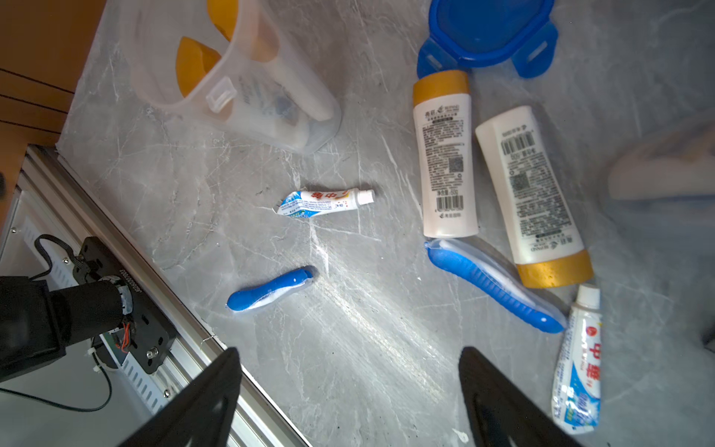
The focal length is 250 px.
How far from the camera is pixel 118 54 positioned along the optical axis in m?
0.341

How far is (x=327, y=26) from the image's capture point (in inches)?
9.62

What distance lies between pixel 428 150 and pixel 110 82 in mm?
441

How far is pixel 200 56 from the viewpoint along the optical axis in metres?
0.140

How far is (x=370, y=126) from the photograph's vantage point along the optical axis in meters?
0.233

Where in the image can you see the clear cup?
[150, 69]

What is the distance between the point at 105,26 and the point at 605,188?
0.598 metres

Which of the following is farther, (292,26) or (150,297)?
(150,297)

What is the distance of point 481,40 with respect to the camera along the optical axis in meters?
0.192

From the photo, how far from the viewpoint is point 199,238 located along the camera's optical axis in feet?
0.989

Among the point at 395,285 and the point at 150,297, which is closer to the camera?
the point at 395,285

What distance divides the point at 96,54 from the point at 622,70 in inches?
23.38

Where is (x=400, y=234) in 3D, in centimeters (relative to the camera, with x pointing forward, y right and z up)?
(22.6, 4.6, -1.3)

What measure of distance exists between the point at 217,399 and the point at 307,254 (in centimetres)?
17.7

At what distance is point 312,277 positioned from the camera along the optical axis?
0.253 meters

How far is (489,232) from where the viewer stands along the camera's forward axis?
8.00 inches

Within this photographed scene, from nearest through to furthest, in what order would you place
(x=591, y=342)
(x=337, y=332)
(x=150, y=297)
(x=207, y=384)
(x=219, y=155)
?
1. (x=207, y=384)
2. (x=591, y=342)
3. (x=337, y=332)
4. (x=219, y=155)
5. (x=150, y=297)

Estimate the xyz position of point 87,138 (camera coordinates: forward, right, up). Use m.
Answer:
(0.366, -0.384, 0.109)
